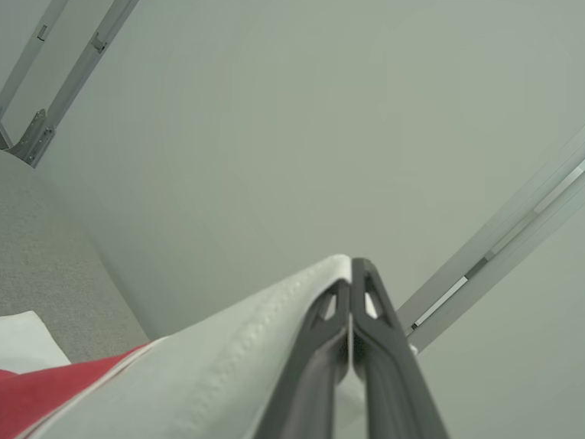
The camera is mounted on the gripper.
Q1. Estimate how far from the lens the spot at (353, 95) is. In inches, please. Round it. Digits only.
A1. 23

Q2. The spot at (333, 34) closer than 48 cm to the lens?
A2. No.

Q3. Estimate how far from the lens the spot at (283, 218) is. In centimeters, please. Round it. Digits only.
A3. 65

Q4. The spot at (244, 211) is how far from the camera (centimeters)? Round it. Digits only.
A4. 68

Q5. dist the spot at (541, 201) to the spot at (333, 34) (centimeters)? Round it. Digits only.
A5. 40

